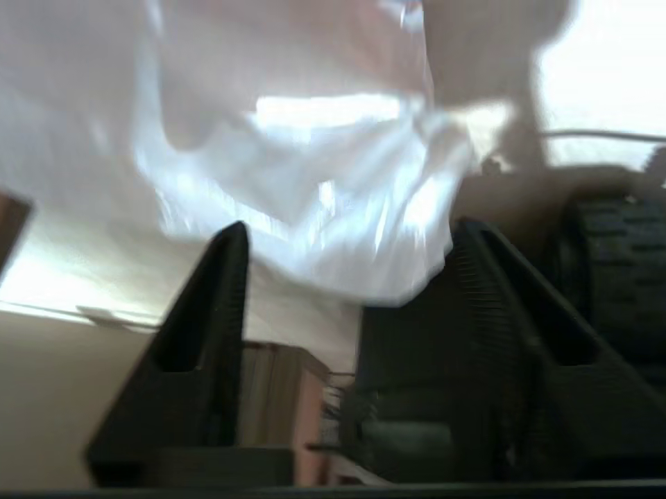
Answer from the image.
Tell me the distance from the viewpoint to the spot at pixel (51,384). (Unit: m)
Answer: ~0.889 m
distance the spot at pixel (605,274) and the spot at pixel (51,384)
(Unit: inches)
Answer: ~38.8 in
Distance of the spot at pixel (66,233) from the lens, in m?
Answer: ~0.590 m
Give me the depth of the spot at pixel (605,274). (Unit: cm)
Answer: ~31.1 cm
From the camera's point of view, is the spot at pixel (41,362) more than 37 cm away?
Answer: yes
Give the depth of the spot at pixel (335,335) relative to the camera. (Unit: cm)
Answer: ~87.2 cm
